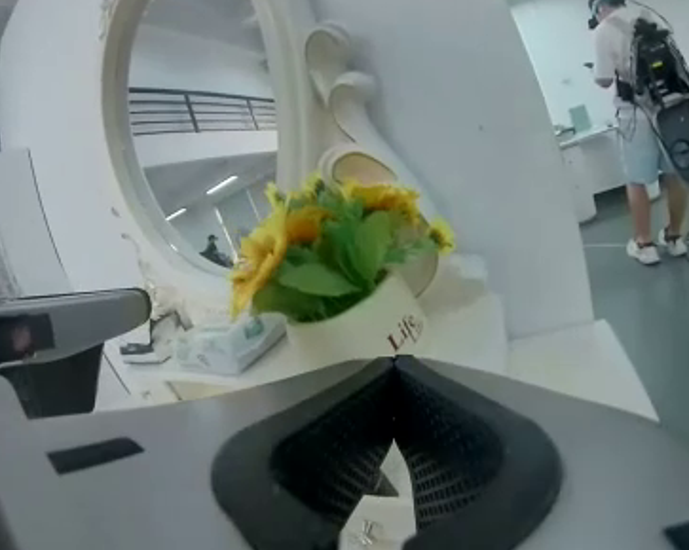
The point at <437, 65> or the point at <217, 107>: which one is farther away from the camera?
The point at <217, 107>

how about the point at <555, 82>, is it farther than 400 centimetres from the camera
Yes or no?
No

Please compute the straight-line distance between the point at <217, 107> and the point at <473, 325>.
~539.1 centimetres

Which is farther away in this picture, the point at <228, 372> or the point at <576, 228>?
The point at <228, 372>

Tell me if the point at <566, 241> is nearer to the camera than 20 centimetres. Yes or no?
No

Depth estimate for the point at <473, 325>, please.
~25.5 centimetres

